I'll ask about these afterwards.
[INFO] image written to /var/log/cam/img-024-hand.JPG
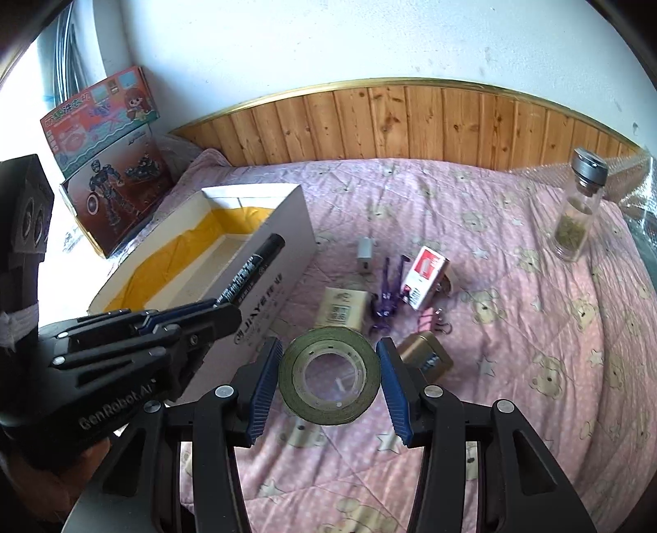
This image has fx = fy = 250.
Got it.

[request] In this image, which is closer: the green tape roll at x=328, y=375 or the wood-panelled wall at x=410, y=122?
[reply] the green tape roll
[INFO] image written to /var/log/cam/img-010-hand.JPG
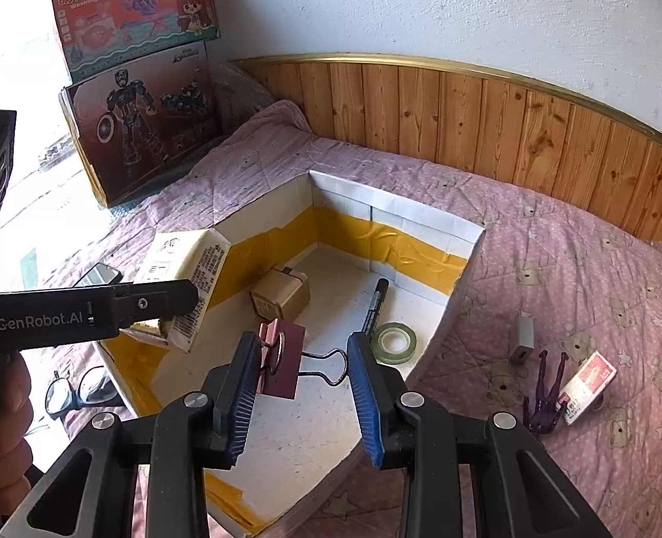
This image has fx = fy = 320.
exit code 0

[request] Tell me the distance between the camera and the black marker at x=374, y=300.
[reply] 35.5 cm from the camera.
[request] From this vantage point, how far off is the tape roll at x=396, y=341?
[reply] Around 32.2 cm.
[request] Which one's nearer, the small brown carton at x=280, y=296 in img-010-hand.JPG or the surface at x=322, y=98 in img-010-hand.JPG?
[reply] The small brown carton at x=280, y=296 in img-010-hand.JPG is nearer the lens.
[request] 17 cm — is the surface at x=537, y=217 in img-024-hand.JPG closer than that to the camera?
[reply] no
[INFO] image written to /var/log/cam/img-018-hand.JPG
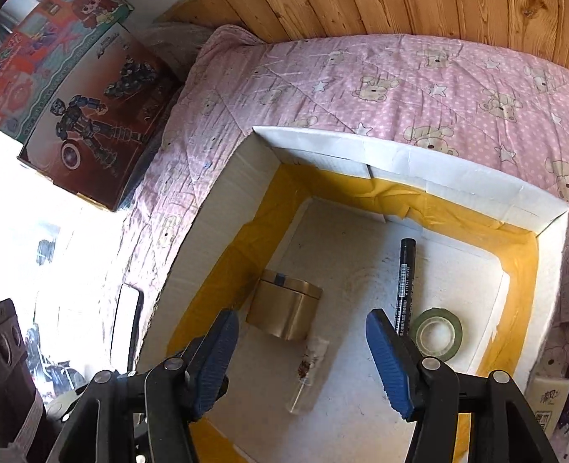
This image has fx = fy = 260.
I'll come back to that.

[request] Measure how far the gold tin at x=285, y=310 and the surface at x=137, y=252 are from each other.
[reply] Somewhere around 36.4 cm.
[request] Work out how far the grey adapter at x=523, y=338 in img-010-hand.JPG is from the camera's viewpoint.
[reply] Close to 28.4 cm.
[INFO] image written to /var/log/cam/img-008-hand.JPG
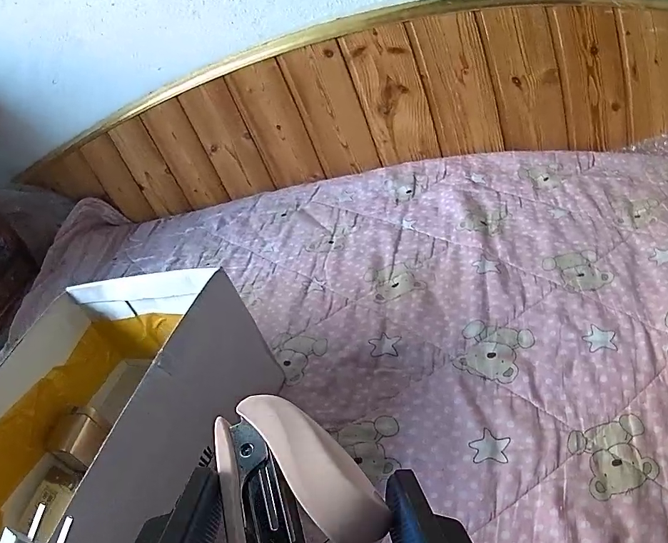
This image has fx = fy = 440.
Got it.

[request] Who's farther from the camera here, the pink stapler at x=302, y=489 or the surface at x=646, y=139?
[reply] Probably the surface at x=646, y=139.
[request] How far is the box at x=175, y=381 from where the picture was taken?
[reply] Depth: 24.5 cm.
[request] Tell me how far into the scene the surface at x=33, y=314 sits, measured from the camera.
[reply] Roughly 68.3 cm.
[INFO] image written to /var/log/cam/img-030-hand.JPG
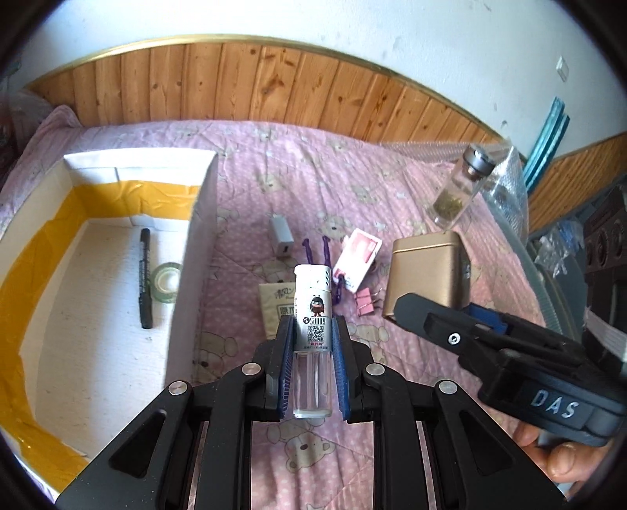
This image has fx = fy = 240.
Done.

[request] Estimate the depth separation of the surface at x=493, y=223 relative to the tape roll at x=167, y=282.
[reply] About 33.7 cm.
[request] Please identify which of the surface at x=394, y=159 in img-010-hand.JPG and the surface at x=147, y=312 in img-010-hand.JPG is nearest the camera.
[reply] The nearer one is the surface at x=147, y=312 in img-010-hand.JPG.
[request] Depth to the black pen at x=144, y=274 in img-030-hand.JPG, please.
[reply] About 22.3 cm.
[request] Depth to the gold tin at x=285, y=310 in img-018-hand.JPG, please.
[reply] That's 20.2 cm.
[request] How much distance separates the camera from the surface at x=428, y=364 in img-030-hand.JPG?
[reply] Approximately 26.0 cm.
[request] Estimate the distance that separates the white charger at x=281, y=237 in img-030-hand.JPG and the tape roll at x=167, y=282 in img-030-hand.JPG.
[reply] Estimated: 14.5 cm.
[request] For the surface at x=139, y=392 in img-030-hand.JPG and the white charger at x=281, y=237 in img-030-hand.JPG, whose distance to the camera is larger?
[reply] Probably the white charger at x=281, y=237 in img-030-hand.JPG.
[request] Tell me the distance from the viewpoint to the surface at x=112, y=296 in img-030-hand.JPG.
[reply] About 20.5 cm from the camera.
